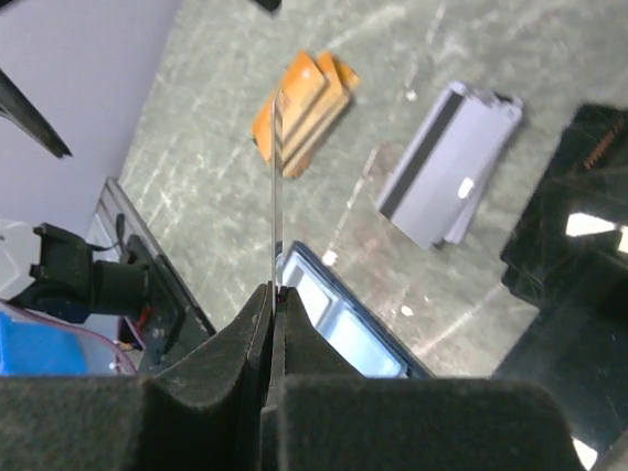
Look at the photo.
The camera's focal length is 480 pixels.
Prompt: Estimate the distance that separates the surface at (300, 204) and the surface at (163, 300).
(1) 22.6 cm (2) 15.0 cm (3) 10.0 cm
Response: (1) 22.6 cm

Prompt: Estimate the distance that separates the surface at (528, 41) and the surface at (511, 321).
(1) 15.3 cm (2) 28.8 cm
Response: (1) 15.3 cm

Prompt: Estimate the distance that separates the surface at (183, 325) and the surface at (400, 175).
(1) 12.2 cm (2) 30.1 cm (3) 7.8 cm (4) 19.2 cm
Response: (2) 30.1 cm

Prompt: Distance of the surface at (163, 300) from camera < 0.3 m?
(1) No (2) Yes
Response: (1) No

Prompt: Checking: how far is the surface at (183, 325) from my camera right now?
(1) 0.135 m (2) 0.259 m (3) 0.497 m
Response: (3) 0.497 m

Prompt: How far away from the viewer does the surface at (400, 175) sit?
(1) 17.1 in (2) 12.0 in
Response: (2) 12.0 in

